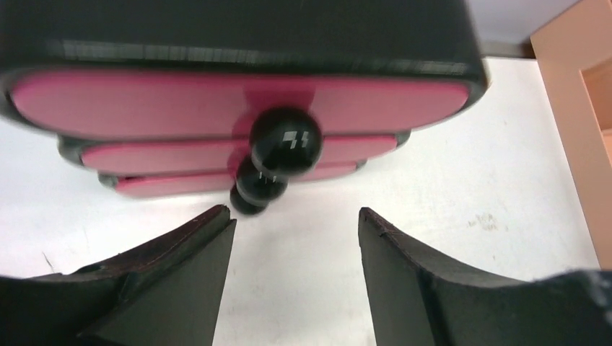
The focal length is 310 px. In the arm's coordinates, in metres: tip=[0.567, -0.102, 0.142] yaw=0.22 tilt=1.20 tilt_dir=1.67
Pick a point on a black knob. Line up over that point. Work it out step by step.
Black knob: pixel (286, 131)
Going straight down, the gripper lands at: (255, 237)
Error right in the image ~ -0.014 m, ignoring height (the point only appears right of the landing spot because of the viewpoint)
Error up in the image ~ 0.021 m
Image right, in the arm's axes = (cos(yaw), sin(yaw)) = (cos(0.22), sin(0.22)) = (0.976, 0.218)
Image up, in the arm's axes = (-sin(yaw), cos(yaw)) = (-0.218, 0.976)
Move = error right * image right + error up * image up = -0.014 * (0.976, 0.218) + 0.021 * (-0.218, 0.976) = (-0.018, 0.017) m
New position = tip + move = (0.567, -0.102) + (-0.018, 0.017) = (0.549, -0.085) m
Length of the move = sqrt((-0.018)**2 + 0.017**2) = 0.025 m
Already lined up (within 0.02 m)? 0.025 >= 0.02, so no
